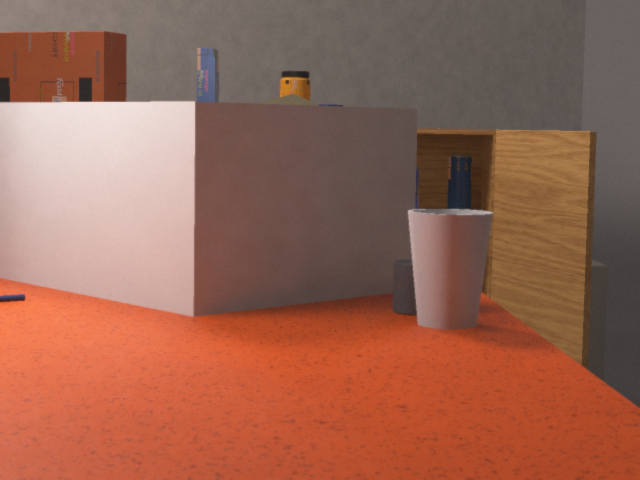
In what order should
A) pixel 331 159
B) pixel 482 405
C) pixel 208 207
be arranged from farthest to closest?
pixel 331 159 → pixel 208 207 → pixel 482 405

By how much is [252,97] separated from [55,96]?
341.7cm

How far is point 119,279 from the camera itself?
1046 mm

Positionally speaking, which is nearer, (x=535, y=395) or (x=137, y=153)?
(x=535, y=395)

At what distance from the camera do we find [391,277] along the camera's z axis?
1130 mm

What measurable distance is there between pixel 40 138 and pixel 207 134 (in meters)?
0.231

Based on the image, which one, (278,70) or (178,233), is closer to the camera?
(178,233)

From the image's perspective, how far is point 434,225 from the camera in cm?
92.0

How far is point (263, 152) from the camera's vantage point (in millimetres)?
1010

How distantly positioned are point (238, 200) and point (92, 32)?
2.016 ft

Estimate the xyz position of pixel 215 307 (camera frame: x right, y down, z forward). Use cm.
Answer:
(-8.4, 5.4, 98.8)

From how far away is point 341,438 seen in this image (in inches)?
23.63

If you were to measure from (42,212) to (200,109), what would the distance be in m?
0.247

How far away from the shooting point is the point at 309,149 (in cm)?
104.6

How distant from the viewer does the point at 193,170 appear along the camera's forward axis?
37.94 inches

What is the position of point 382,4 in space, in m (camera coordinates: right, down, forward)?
(0.275, -1.036, 5.390)

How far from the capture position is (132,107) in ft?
3.343

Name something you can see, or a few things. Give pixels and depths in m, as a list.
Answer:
- cup (448, 265): 0.922 m
